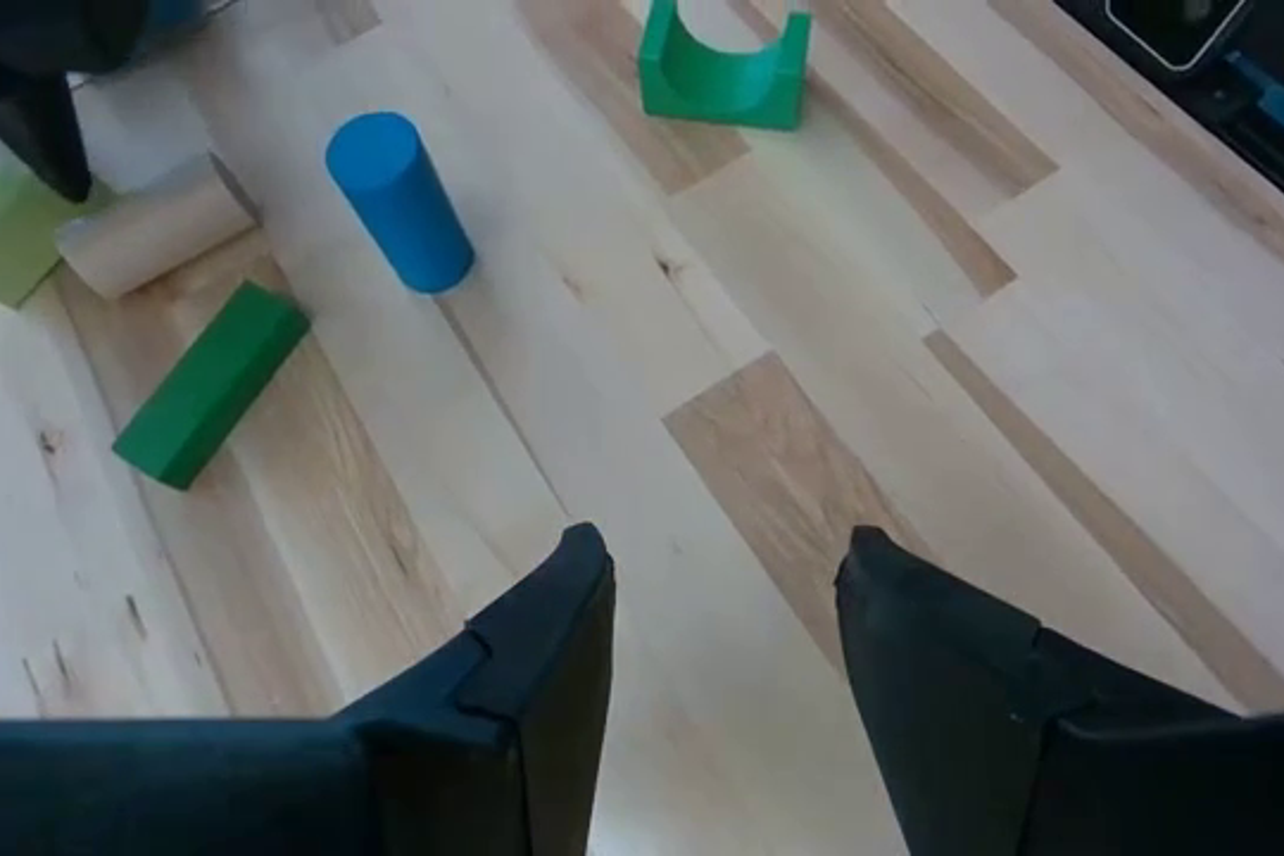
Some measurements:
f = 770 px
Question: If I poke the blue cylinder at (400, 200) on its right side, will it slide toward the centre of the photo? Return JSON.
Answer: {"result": "no"}

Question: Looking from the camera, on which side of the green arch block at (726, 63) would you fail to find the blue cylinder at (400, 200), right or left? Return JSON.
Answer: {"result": "right"}

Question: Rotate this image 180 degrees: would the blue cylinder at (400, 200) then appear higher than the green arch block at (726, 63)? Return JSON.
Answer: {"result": "yes"}

